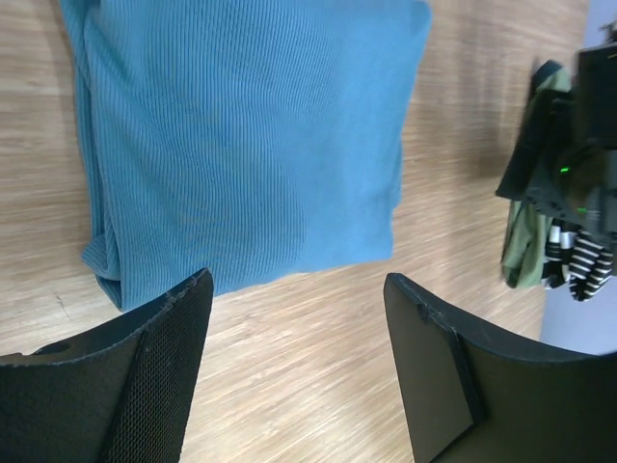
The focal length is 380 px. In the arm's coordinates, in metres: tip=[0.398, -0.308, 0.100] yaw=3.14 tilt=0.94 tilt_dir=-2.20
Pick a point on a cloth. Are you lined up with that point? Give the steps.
Cloth: pixel (241, 121)
Spot straight below the gripper: (242, 258)
Gap right in the picture ≈ 0.001 m
Gap up in the picture ≈ 0.064 m
Picture right, in the arm's axes = (cos(yaw), sin(yaw)) = (cos(3.14), sin(3.14)) = (-1.000, 0.002)
Picture up, in the arm's axes = (-sin(yaw), cos(yaw)) = (-0.002, -1.000)
Move = gap right × picture right + gap up × picture up = 0.001 × (-1.000, 0.002) + 0.064 × (-0.002, -1.000) = (-0.001, -0.064) m
New position = tip + move = (0.398, -0.308) + (-0.001, -0.064) = (0.397, -0.372) m
Distance to move = √((-0.001)² + (-0.064)²) = 0.064 m
Lined up (within 0.02 m)? 0.064 ≥ 0.02, so no
